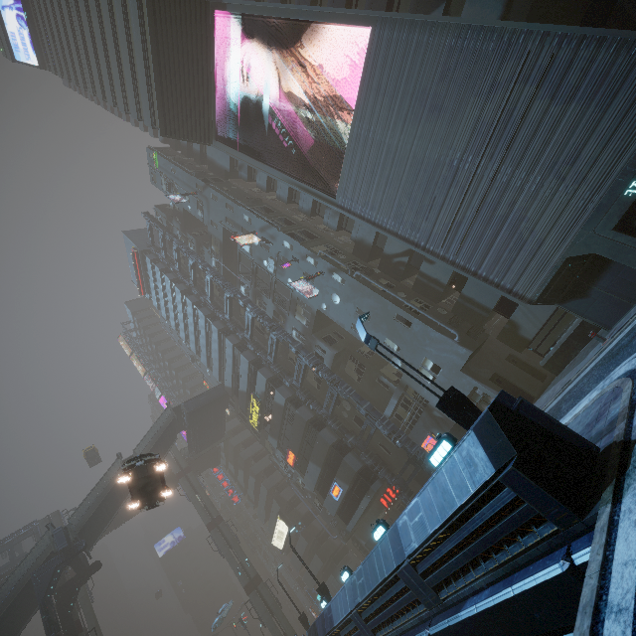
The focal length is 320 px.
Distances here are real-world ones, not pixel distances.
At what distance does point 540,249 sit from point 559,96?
18.0 feet

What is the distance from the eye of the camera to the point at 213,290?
37.1 meters

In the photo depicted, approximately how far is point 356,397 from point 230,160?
25741 mm

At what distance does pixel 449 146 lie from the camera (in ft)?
47.6

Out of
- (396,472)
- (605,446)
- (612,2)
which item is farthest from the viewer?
(396,472)

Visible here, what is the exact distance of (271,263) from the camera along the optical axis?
29156 mm

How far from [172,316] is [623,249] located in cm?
4737

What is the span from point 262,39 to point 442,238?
4152 centimetres

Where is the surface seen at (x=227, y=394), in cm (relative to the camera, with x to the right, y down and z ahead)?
(-1188, 993, 4153)

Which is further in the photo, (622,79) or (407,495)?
(407,495)

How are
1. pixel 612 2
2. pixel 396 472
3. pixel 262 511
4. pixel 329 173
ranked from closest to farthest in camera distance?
pixel 612 2, pixel 396 472, pixel 329 173, pixel 262 511

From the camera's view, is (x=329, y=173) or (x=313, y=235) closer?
(x=313, y=235)

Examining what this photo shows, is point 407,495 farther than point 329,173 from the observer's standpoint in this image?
No

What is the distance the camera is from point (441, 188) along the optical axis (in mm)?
15352

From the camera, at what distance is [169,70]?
80.4 feet

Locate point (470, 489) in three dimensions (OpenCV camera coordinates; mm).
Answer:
(3257, 3660, 6789)

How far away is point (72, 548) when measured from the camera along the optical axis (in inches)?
1040

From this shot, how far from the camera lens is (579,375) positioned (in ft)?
42.4

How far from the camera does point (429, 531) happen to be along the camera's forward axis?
813cm

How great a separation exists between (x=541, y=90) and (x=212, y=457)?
59252mm

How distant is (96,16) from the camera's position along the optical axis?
28.5 m

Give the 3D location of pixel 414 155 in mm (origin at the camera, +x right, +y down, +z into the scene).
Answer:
(4794, -8039, 15734)

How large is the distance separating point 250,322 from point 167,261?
1939 cm
